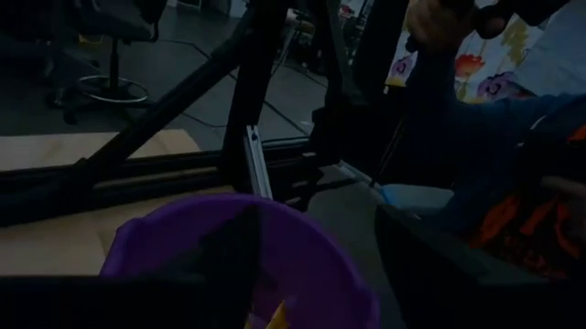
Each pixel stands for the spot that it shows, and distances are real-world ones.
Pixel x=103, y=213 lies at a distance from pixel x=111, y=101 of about 1.982 metres.
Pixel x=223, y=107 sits 2.703 metres from the camera.
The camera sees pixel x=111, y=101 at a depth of 1.984 metres.
